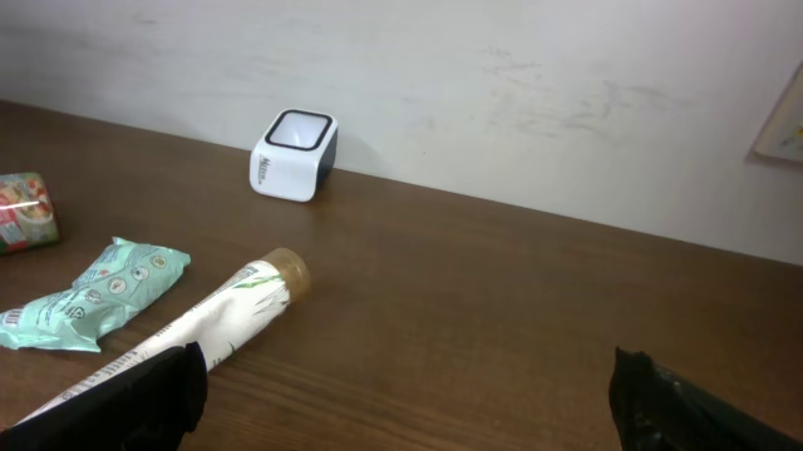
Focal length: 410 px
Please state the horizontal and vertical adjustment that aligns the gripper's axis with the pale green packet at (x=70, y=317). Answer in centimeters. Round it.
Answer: 20 left, then 8 down
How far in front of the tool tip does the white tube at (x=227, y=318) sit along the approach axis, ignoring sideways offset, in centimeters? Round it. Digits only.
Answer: 16
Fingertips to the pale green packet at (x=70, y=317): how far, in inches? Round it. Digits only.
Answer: 10
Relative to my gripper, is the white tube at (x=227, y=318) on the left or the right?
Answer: left
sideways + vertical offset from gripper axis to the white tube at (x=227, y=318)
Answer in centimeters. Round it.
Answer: 12 left, then 11 down
